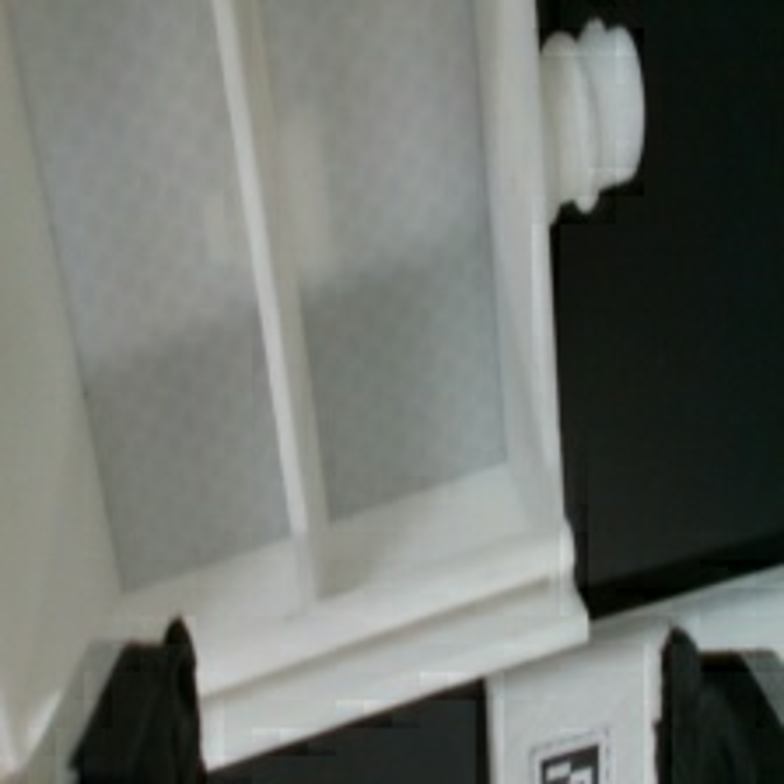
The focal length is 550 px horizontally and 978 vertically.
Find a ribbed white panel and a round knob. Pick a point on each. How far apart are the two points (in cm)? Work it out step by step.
Ribbed white panel: at (334, 351), depth ≈ 16.6 cm
Round knob: at (596, 106), depth ≈ 12.5 cm
Gap across the image ≈ 7.0 cm
Depth gap = 16.6 - 12.5 = 4.1 cm
Straight-line distance = √(gap across the image² + depth gap²) = √(7.0² + 4.1²) = 8.1 cm
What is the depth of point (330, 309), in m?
0.164
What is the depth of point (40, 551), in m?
0.135
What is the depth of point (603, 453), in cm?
18.1
